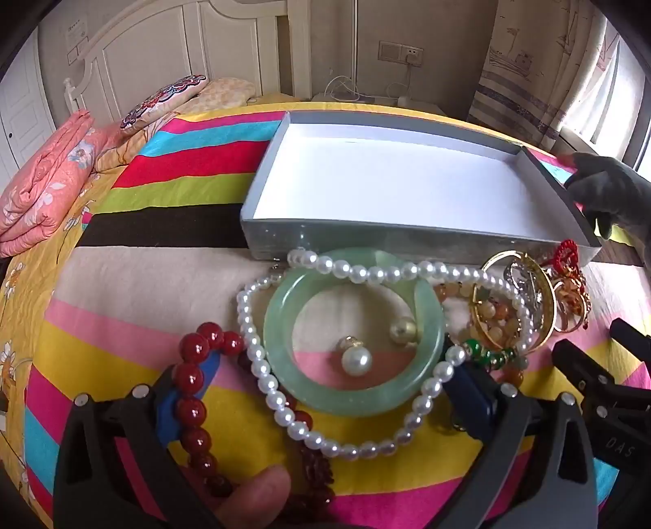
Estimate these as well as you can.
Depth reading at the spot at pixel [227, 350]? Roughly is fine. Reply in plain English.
That's 103 millimeters.
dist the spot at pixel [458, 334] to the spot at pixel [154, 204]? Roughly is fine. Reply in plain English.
It comes to 256 millimeters.
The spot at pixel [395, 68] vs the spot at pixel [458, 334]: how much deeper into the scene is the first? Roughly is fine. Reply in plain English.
The spot at pixel [395, 68] is farther by 613 millimeters.
